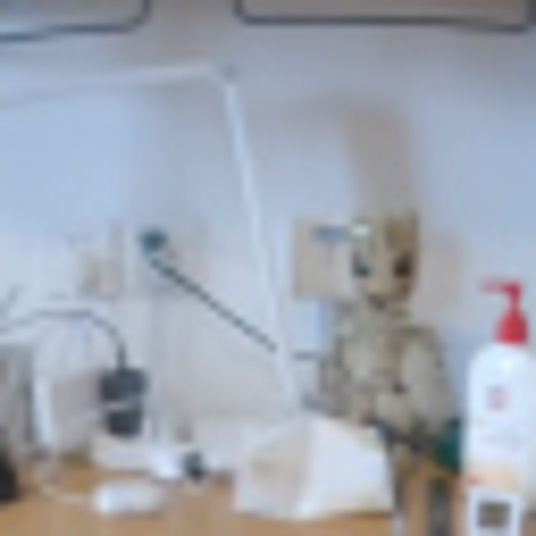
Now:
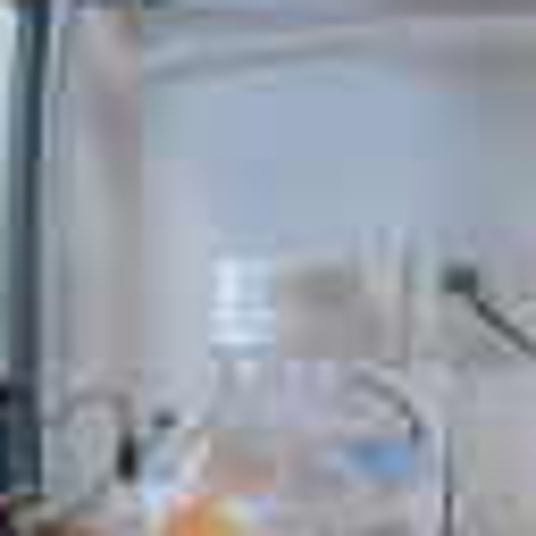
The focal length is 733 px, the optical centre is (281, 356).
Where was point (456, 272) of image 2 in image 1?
[151, 234]
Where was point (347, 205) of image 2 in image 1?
[76, 189]
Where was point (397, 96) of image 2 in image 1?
[111, 110]
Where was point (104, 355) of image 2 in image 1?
out of view
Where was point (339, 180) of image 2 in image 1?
[70, 172]
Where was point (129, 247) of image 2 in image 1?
out of view
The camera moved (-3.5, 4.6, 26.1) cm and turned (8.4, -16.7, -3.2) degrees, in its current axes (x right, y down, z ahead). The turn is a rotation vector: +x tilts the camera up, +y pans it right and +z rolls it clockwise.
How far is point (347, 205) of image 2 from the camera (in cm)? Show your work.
Match in image 1: (76, 189)
Lens distortion: too large to triangulate
Depth ≈ 56.1 cm
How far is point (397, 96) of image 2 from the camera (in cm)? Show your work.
Match in image 1: (111, 110)
Lens distortion: too large to triangulate
Depth ≈ 54.2 cm
